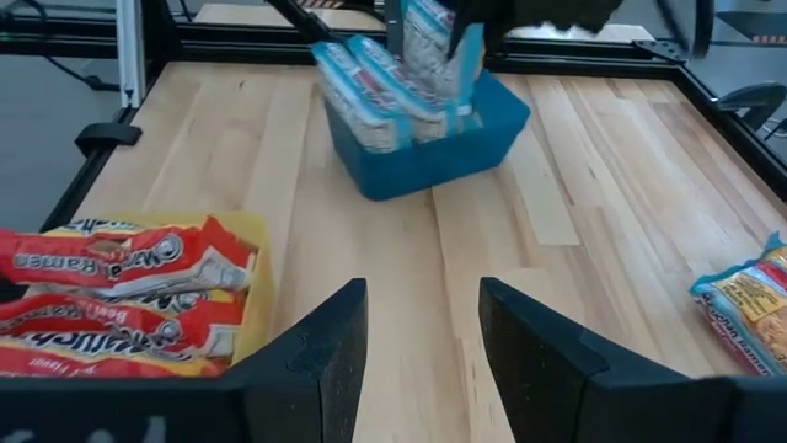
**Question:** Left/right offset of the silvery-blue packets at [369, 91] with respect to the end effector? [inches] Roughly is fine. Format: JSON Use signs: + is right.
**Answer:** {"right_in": -1}

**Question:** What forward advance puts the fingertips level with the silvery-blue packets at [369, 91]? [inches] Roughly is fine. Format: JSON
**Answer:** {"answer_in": 10}

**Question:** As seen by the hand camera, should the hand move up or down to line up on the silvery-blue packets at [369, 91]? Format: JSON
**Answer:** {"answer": "up"}

